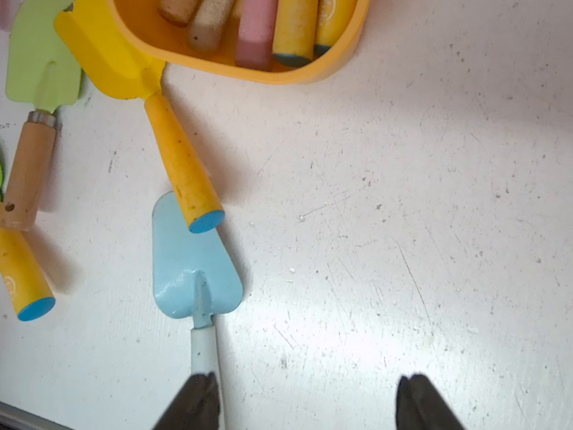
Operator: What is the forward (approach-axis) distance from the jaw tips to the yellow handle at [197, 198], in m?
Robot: 0.159 m.
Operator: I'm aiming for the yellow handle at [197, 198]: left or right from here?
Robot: Left.
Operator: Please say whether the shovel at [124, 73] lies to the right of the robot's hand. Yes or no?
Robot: No.
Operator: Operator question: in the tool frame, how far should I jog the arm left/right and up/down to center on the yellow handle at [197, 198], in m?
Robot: Left by 0.079 m, down by 0.037 m.
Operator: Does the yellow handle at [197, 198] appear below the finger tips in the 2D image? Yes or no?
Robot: No.
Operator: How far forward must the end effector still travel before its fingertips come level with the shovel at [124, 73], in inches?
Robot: 9.7 in.
